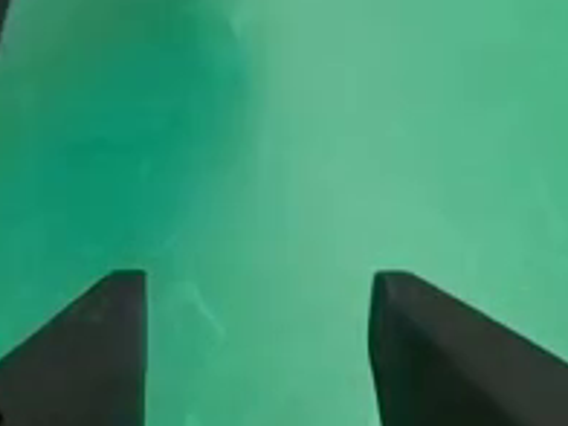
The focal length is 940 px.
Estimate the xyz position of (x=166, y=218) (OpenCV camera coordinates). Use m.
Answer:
(-0.036, 0.002, 0.284)

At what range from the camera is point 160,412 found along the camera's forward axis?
26.0 centimetres

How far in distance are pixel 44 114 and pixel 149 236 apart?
5.7cm

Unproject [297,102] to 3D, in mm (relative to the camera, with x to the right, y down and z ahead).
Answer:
(3, -35, 303)

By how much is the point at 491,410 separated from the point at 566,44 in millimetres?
256

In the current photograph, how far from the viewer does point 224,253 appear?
11.01 inches

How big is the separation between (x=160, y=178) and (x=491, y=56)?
0.113 metres

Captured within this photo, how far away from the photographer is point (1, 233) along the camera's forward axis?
282mm

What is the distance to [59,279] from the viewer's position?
27.6cm

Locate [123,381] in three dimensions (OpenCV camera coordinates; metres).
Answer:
(-0.015, 0.015, 0.087)

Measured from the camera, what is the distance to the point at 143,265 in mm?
278

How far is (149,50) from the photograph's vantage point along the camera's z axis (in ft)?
1.021

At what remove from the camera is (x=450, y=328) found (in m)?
0.093

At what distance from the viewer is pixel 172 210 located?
286 mm

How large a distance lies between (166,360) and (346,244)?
62 mm

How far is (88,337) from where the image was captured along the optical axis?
0.085 metres

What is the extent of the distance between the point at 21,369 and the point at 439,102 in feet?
0.788
